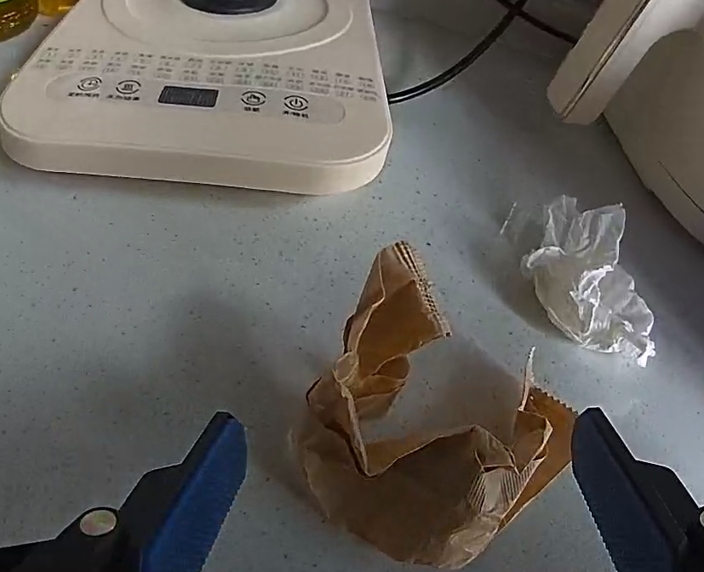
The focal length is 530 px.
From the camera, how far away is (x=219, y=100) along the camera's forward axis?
0.653 ft

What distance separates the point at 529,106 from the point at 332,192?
7.26 inches

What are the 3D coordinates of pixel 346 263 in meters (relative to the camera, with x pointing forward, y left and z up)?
(0.199, 0.002, 0.009)

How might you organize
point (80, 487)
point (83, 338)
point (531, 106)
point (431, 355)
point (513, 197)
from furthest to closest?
point (531, 106)
point (513, 197)
point (431, 355)
point (83, 338)
point (80, 487)

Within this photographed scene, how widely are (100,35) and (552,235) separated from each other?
233 millimetres

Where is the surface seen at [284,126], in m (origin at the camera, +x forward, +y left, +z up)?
(0.197, 0.027, 0.062)

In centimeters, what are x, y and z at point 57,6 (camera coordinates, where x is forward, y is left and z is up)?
(26.3, 19.4, 17.6)

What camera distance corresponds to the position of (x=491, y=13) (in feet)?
1.146

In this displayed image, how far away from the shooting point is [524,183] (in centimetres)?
25.9

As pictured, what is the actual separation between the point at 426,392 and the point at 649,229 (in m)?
0.186

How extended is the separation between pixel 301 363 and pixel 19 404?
0.094 metres

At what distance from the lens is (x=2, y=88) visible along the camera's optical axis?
0.216 m

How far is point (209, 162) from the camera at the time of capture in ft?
0.599

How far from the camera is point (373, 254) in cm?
20.5

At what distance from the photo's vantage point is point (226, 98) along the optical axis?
0.200 m

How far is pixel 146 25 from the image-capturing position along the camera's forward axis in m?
0.224

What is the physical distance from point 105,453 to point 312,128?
139 millimetres

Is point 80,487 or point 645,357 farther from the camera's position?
point 645,357

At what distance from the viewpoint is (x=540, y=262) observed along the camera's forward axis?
0.203 meters

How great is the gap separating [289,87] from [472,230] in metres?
0.102

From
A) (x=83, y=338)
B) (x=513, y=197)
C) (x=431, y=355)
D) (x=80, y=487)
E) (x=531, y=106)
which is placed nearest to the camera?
(x=80, y=487)

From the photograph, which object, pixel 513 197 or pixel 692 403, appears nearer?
pixel 692 403

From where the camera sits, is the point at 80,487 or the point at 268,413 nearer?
the point at 80,487
